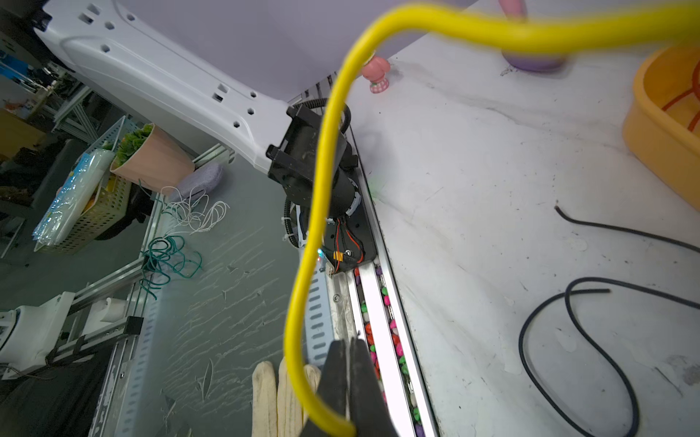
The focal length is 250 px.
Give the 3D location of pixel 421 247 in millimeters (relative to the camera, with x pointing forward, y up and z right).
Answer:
(295, -41, 91)

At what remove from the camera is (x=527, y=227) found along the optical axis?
254 millimetres

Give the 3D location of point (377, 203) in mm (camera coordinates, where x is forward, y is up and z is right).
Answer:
(350, 10, 45)

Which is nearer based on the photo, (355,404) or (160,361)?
(355,404)

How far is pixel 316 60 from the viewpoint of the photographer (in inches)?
20.18

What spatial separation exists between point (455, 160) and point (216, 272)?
43.1 centimetres

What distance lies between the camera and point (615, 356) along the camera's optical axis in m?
0.192

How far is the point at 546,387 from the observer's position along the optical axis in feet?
0.662

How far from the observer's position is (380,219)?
1.103 ft

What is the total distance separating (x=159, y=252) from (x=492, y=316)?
62.3cm

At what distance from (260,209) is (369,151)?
0.226 m

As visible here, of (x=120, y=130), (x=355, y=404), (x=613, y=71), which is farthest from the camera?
(x=120, y=130)

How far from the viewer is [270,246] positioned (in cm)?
40.9

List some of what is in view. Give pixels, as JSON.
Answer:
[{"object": "yellow cable", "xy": [322, 170]}]

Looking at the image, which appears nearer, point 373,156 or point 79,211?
point 373,156

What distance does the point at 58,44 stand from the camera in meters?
0.198

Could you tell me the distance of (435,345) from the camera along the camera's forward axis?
0.815ft

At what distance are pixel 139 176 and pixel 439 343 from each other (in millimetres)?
662
